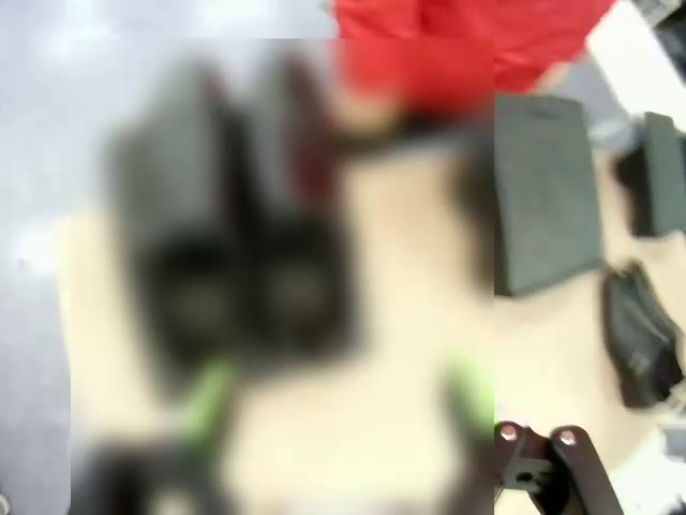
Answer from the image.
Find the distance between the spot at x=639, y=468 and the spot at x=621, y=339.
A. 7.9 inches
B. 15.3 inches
B
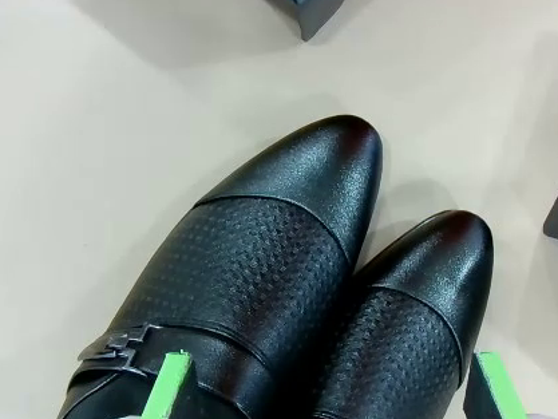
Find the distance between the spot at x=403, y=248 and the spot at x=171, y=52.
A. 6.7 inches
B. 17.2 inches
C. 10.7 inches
A
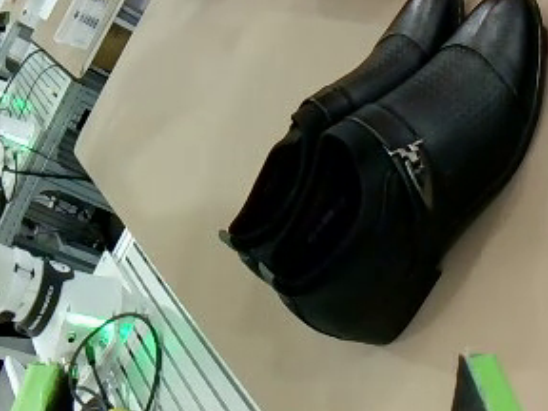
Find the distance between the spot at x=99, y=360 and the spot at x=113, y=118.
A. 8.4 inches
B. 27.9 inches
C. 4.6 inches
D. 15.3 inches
D
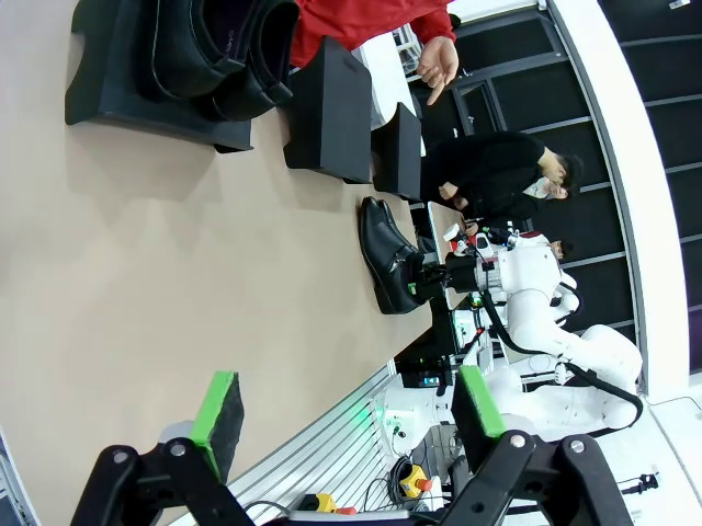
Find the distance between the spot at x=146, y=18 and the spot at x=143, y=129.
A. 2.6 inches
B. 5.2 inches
B
